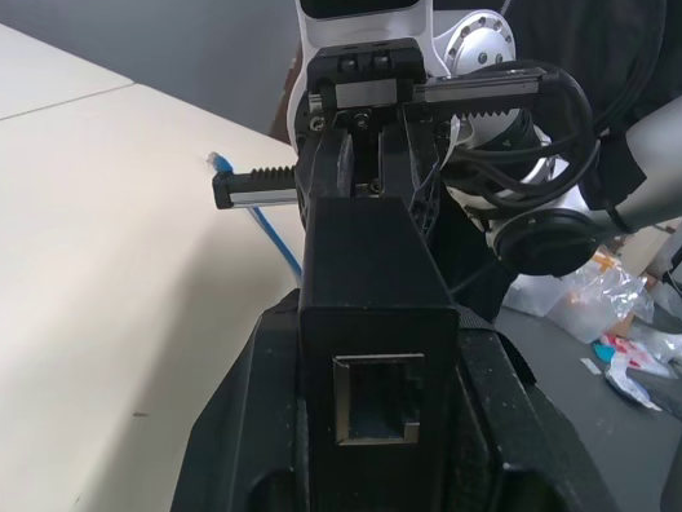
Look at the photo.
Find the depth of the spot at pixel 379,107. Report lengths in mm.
166

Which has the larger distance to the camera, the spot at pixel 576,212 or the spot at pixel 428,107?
spot at pixel 576,212

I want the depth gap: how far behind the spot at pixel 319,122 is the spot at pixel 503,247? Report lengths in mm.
178

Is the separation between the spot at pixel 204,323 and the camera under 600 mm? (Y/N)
Y

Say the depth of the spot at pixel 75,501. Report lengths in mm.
169

